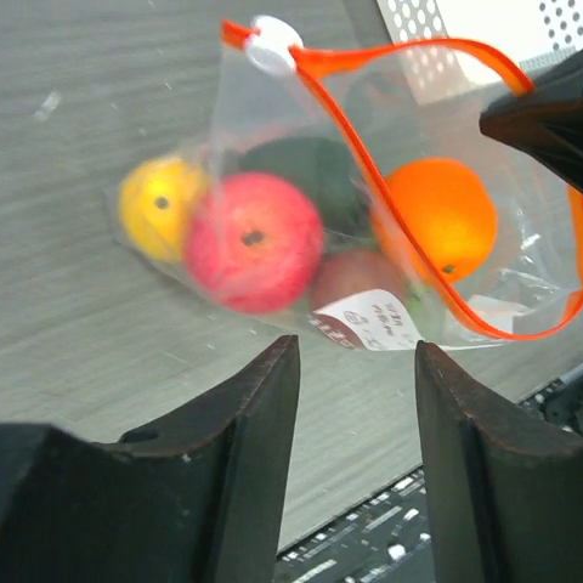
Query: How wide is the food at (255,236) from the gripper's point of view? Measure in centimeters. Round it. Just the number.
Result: 7
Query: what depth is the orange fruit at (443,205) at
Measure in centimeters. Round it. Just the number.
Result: 26
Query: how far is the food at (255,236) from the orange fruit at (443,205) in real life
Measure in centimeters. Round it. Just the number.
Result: 10
